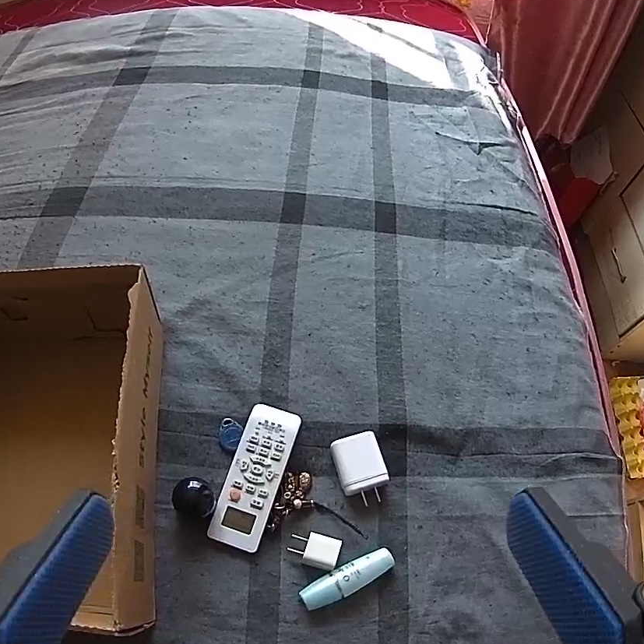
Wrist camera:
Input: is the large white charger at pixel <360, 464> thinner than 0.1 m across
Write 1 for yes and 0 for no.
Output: 1
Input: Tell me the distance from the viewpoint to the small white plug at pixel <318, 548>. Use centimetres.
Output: 39.2 cm
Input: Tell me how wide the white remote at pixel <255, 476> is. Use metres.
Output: 0.049 m
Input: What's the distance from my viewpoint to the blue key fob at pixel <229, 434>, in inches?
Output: 17.6 in
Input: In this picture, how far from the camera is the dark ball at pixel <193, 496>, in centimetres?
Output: 38.8 cm
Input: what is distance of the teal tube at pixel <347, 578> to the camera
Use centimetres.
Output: 38.0 cm
